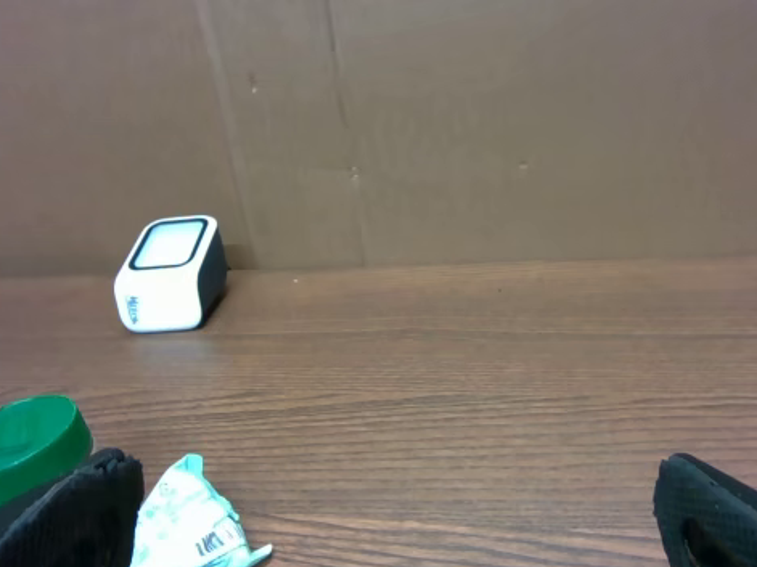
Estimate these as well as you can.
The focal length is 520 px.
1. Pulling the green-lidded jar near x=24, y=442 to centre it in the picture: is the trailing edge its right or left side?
Left.
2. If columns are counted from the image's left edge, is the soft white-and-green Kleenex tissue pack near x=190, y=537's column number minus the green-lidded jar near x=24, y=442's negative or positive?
Positive.
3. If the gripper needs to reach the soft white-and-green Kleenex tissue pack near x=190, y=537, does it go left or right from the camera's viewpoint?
Left.
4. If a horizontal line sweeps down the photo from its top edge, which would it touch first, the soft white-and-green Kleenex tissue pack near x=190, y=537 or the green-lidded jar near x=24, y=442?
The green-lidded jar.
